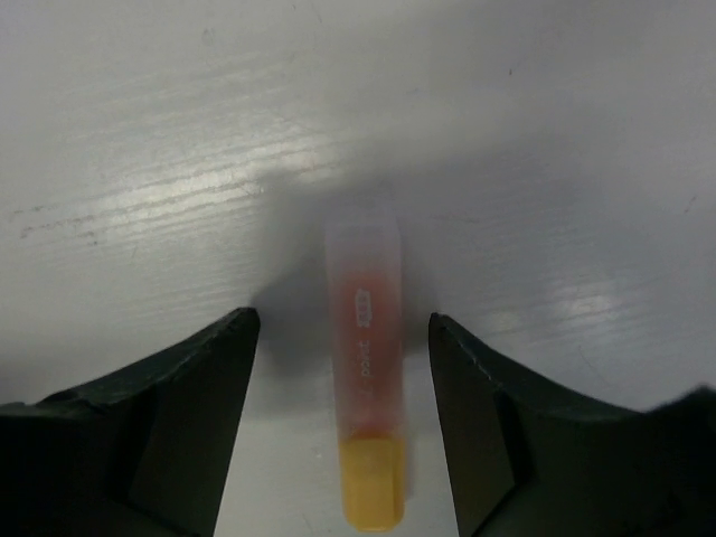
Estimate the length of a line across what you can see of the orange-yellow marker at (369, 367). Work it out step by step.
Physical span ~ 2.4 cm
Opposite edges: (333, 369), (401, 367)
Apparent span = sqrt((401 - 333)**2 + (369 - 367)**2) = 68 px
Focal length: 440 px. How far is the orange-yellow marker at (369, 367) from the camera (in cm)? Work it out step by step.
Distance = focal length * physical span / apparent span = 440 * 2.4 / 68 = 15.5 cm
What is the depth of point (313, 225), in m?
0.145
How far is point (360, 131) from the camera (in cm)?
13.6
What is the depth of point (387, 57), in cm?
13.0
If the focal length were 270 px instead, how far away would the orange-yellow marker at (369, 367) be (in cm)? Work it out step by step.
Distance = focal length * physical span / apparent span = 270 * 2.4 / 68 = 9.5 cm
